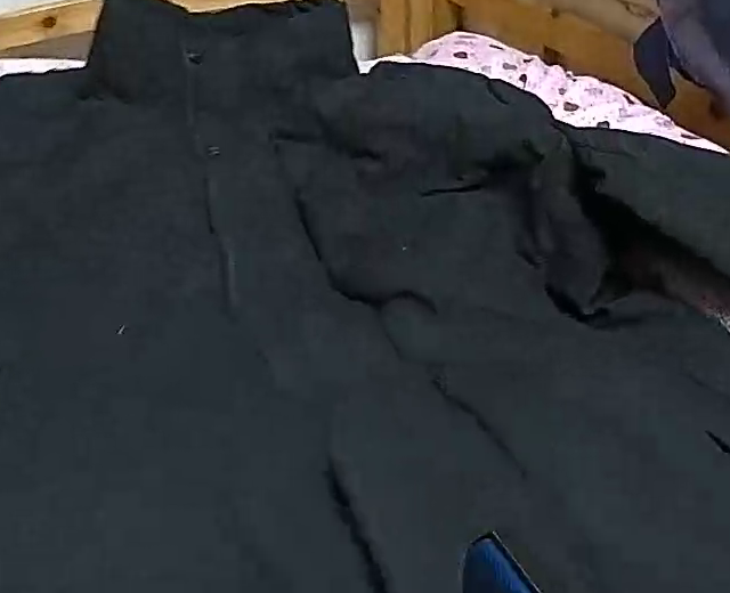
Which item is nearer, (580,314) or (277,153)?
(580,314)

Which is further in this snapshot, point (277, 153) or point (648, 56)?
point (648, 56)

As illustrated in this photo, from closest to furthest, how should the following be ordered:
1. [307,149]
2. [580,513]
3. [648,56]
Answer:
[580,513] < [307,149] < [648,56]

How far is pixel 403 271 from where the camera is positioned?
38.3 centimetres

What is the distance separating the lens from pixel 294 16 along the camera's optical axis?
0.572 m

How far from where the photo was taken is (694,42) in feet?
1.910

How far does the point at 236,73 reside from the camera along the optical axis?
1.785 feet

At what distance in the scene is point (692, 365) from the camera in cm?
33.6

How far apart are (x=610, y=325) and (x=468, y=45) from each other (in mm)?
423

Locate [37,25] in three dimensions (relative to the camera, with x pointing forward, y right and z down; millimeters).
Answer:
(910, -467, -417)

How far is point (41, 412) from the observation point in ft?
0.756

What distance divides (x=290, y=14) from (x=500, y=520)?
0.498 metres

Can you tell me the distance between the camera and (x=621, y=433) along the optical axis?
26.0cm

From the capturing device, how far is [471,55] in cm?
66.8

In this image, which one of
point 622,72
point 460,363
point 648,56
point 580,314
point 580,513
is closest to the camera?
point 580,513

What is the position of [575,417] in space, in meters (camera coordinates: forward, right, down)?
(0.262, 0.084, 0.045)

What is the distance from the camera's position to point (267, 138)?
1.732 feet

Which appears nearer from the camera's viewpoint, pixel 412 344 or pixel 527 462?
pixel 527 462

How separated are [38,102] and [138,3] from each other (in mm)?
123

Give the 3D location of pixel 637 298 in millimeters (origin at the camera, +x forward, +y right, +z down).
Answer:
(391, 162, -1)

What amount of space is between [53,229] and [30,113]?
14.3cm

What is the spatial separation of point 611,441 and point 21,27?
3.251 feet

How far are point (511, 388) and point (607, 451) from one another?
46mm
